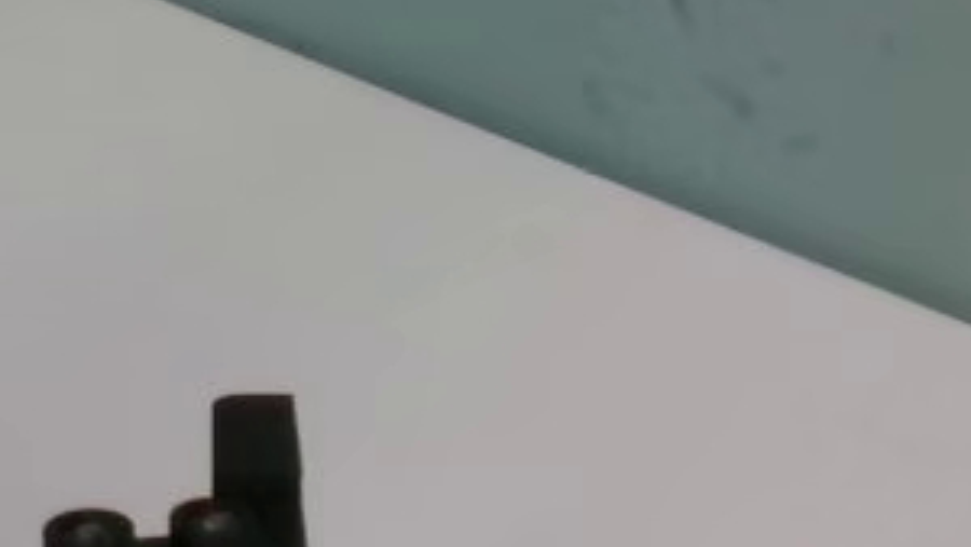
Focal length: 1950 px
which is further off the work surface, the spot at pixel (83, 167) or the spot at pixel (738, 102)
The spot at pixel (738, 102).
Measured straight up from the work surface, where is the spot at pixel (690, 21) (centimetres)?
4.1 centimetres.
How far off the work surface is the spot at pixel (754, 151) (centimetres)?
1.7 centimetres.
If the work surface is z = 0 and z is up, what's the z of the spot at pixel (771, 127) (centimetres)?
2.3 centimetres.
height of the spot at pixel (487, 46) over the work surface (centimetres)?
1.9 centimetres.
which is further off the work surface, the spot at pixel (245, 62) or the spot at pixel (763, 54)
The spot at pixel (763, 54).
